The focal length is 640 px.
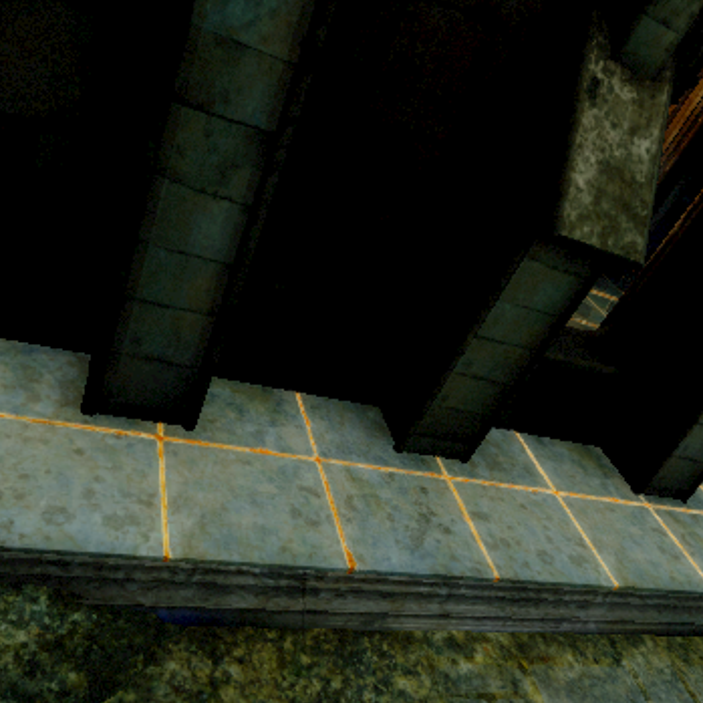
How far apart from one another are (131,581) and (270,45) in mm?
2815

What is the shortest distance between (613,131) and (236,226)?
7.69 ft

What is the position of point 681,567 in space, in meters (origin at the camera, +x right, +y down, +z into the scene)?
(2.71, 1.81, 5.37)

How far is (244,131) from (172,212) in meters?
0.57

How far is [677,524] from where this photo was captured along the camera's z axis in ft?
19.4

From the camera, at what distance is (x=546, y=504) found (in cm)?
529

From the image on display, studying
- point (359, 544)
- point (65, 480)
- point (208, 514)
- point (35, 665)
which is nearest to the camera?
point (35, 665)

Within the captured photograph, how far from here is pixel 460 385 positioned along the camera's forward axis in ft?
15.7

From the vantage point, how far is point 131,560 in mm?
3247

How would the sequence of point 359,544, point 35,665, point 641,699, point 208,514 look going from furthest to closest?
point 641,699 > point 359,544 > point 208,514 > point 35,665

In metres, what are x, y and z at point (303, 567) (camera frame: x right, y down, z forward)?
(-0.29, 1.27, 3.66)

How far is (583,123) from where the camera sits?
157 inches

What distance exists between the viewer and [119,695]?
9.50 ft

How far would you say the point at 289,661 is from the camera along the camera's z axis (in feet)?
11.2

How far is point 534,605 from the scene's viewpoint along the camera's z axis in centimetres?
450

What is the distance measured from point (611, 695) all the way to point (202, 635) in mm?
2806

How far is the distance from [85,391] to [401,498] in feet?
7.40

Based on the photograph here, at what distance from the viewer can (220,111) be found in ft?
11.0

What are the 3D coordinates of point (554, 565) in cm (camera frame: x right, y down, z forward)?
(146, 157, 467)

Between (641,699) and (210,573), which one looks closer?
(210,573)

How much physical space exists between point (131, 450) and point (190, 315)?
901mm

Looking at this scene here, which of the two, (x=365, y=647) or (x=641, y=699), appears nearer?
(x=365, y=647)

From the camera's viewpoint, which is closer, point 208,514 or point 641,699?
point 208,514
